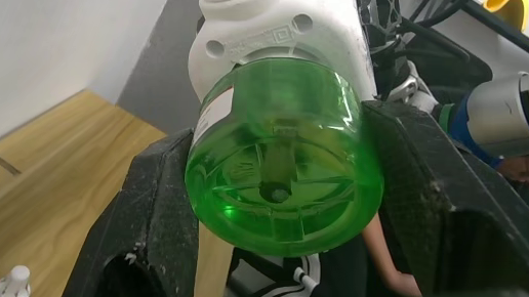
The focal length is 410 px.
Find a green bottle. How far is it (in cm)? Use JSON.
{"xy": [284, 180], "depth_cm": 8.8}
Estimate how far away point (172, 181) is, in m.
0.08
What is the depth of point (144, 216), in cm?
6.7
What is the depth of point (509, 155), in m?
0.31
